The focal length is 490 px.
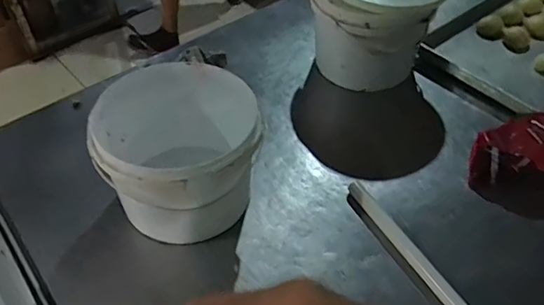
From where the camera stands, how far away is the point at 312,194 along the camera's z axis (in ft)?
2.529

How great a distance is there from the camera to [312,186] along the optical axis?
783 mm

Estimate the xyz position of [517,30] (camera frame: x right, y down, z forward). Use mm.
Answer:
(502, -250, 1004)

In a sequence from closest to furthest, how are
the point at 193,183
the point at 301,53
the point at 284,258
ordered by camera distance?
the point at 193,183 < the point at 284,258 < the point at 301,53

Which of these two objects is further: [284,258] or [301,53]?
[301,53]

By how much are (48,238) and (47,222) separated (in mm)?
33

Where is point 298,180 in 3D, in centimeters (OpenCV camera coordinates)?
(4.2, 4.5, 79.0)

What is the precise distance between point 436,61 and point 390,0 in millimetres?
188

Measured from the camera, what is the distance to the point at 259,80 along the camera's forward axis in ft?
3.169

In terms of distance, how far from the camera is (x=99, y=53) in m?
2.433

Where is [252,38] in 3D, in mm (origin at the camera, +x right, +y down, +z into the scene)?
(-43, -244, 1045)

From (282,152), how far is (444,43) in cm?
47.2

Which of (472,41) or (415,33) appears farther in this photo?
(472,41)

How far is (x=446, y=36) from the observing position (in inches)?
40.59

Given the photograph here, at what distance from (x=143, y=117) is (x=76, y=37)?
6.417 feet

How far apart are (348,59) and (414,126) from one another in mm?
167

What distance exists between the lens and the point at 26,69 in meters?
2.282

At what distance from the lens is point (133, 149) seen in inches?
29.62

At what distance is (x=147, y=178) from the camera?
57.7 centimetres

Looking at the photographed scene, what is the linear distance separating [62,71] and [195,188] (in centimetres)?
193.3

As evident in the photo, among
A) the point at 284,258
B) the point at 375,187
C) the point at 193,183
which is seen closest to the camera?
the point at 193,183

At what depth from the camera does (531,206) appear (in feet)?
2.358
